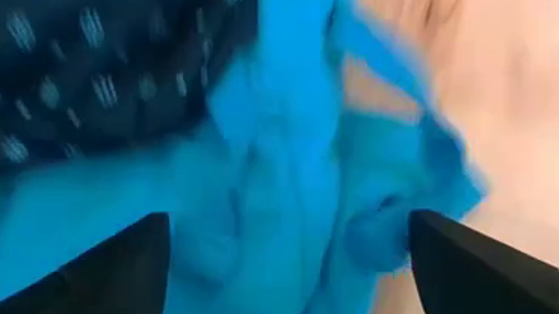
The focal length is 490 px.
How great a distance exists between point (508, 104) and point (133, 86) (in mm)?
113

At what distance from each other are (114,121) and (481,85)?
111mm

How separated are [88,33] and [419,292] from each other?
0.292ft

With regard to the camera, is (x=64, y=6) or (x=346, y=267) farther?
(x=346, y=267)

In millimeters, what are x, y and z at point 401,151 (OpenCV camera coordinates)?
(33, -1, 134)

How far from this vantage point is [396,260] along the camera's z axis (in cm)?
12.3

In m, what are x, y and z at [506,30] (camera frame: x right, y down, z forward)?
(0.073, -0.041, 0.160)

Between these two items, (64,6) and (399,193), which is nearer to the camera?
(64,6)

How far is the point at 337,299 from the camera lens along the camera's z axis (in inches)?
4.76

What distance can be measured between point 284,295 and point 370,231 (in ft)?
0.09

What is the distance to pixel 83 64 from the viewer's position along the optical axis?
0.346ft

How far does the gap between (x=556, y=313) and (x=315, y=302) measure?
61 millimetres

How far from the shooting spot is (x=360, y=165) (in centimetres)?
12.8

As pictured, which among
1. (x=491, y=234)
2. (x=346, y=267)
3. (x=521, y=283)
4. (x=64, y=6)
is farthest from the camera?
(x=491, y=234)

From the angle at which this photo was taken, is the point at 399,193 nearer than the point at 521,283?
No

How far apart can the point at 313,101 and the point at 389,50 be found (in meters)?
0.03

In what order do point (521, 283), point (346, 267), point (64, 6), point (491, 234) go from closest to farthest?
point (521, 283) → point (64, 6) → point (346, 267) → point (491, 234)

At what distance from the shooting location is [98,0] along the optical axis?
0.10 meters

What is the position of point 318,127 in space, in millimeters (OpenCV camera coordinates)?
(9, -7, 116)

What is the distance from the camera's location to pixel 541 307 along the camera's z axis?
6.9 cm

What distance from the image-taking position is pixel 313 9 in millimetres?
120

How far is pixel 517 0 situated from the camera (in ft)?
0.53

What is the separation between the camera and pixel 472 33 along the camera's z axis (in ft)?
0.53
